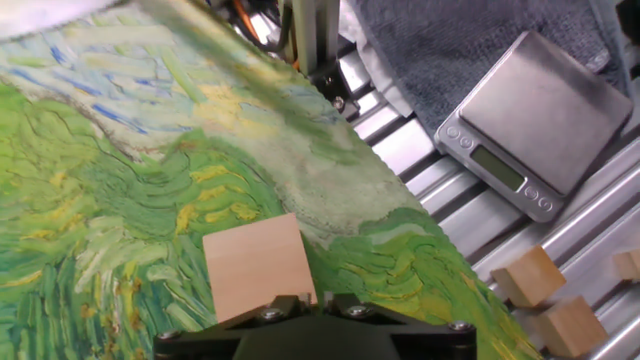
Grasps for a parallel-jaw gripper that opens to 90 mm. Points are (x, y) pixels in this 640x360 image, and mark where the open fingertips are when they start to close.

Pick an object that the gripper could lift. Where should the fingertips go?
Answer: [[493, 296], [553, 255]]

